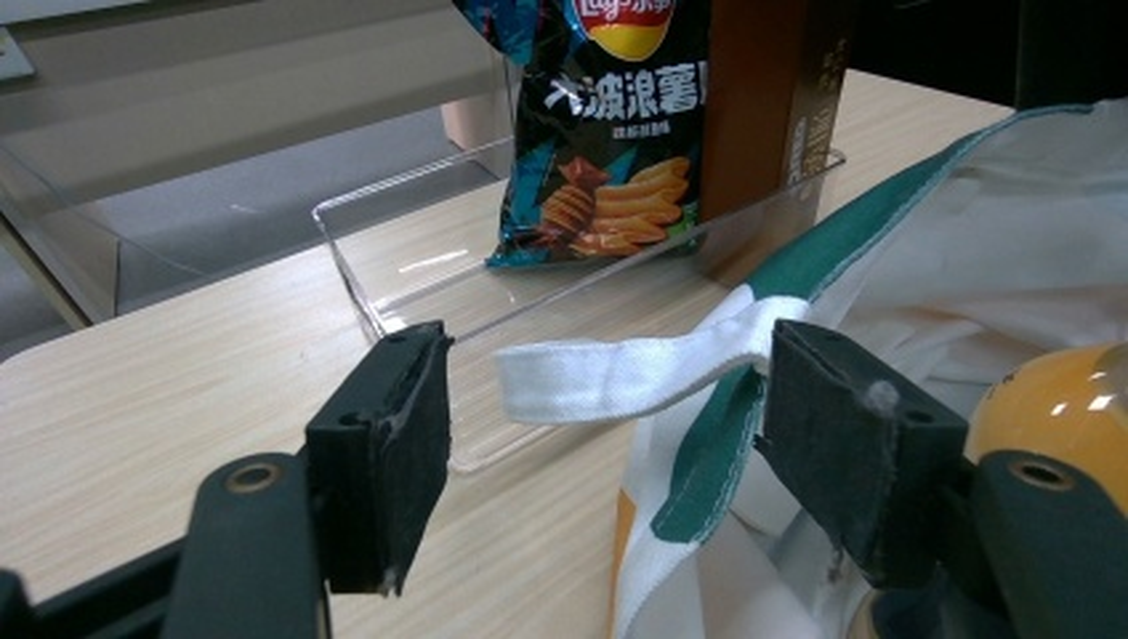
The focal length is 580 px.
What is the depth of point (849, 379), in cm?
7.9
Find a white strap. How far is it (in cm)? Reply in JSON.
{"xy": [573, 382], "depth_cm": 16.6}
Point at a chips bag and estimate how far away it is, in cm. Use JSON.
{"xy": [607, 54], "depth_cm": 27.6}
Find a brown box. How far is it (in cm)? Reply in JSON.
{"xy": [778, 38], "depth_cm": 25.4}
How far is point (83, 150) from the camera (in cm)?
118.6
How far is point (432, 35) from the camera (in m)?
1.443
